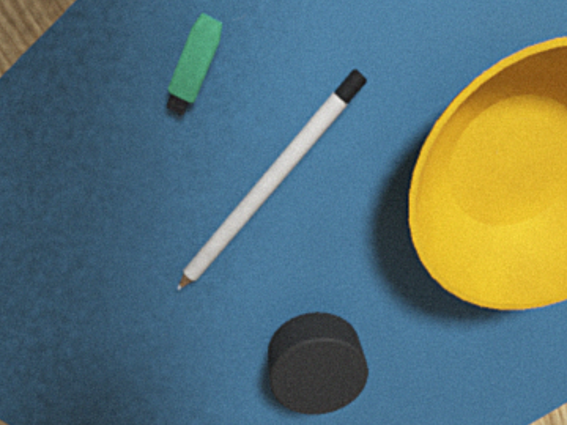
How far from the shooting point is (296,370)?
0.279 metres

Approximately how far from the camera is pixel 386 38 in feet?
0.798

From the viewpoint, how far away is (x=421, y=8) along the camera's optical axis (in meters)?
0.240

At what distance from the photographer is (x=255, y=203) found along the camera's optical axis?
0.260 meters

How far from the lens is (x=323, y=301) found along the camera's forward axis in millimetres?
294

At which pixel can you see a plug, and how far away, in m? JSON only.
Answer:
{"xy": [194, 63], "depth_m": 0.234}

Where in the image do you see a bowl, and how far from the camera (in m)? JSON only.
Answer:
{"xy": [550, 172], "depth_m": 0.270}

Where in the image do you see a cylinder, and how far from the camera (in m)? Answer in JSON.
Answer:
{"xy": [317, 364], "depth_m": 0.278}

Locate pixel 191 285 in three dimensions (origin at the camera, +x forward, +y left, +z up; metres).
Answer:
(0.284, 0.047, -0.038)

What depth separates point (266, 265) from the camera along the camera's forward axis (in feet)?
0.927

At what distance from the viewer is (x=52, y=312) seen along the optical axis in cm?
28.4

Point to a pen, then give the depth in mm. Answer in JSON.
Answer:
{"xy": [274, 175], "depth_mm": 255}

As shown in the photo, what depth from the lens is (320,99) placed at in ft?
0.825
